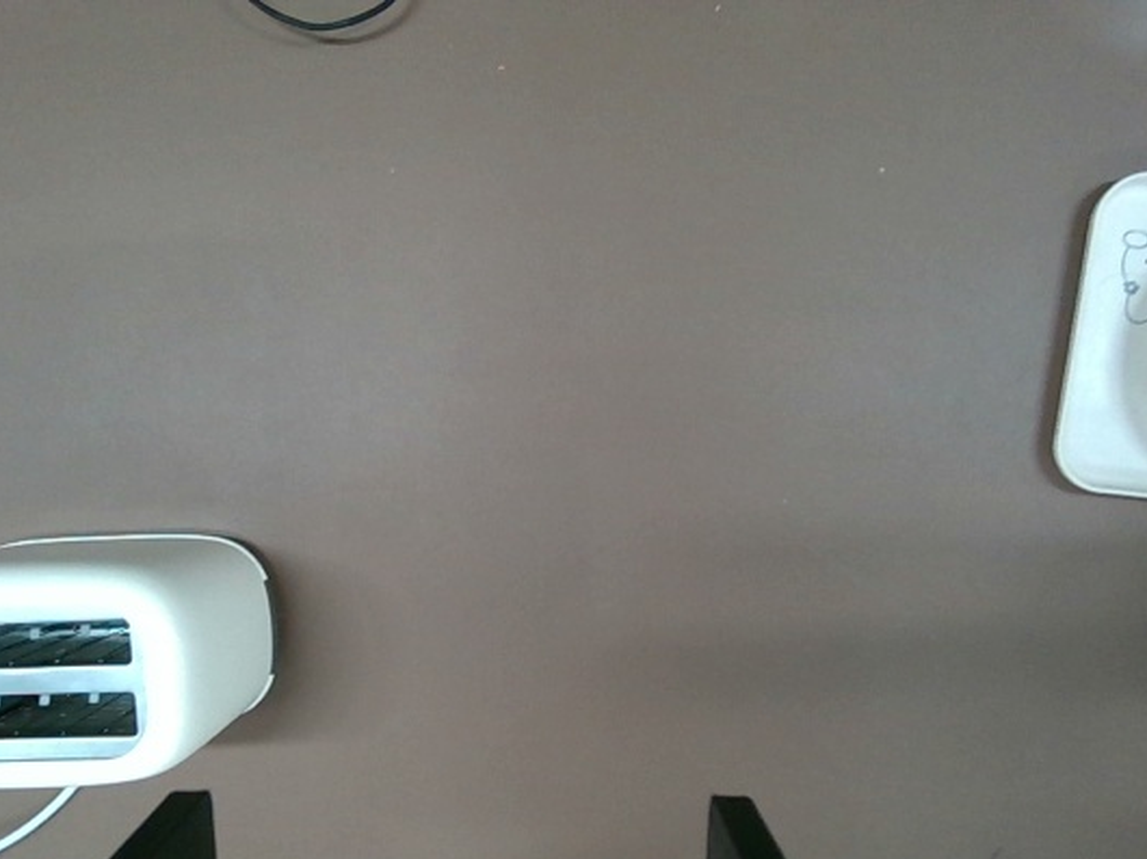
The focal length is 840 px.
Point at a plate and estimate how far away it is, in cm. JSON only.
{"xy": [1124, 444], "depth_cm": 59.2}
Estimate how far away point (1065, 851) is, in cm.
62.4
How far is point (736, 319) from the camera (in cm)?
59.9
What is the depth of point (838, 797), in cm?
62.5
